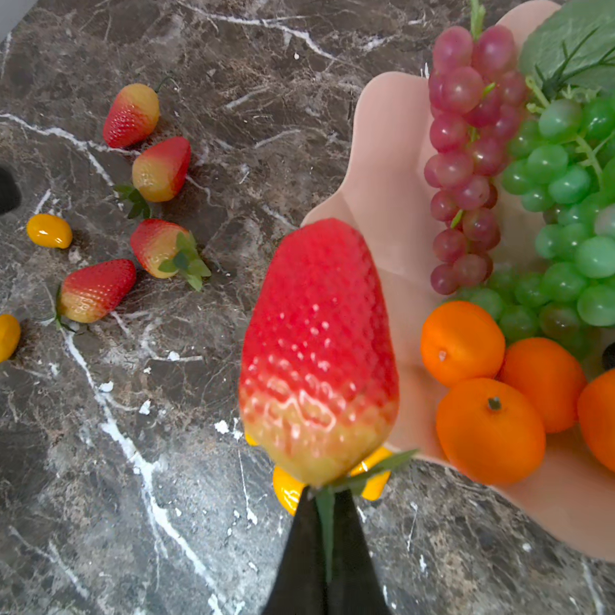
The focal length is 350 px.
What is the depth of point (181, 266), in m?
0.244
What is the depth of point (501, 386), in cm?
15.0
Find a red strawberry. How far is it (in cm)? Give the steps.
Pixel: (318, 387)
Edge pixels: (291, 233), (333, 479)
Span in the image = √((333 - 291)² + (479 - 233)²) = 250 px
True span ≈ 5.5 cm
Distance = focal length × true span / span in the image = 350 × 5.5 / 250 = 7.7 cm
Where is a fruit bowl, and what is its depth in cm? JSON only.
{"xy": [611, 517], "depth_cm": 13.4}
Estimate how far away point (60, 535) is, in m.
0.244
